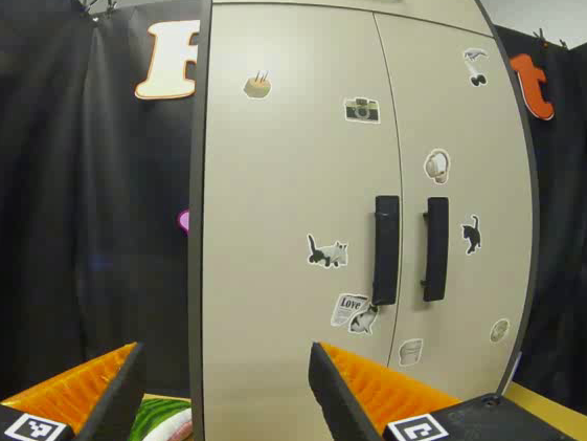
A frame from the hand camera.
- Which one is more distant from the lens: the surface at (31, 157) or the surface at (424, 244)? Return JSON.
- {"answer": "surface at (31, 157)"}
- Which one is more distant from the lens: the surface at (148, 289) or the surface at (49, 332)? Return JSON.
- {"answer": "surface at (148, 289)"}
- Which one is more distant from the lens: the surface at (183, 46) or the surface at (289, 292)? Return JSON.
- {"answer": "surface at (183, 46)"}
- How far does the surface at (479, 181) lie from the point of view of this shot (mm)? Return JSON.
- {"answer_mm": 435}
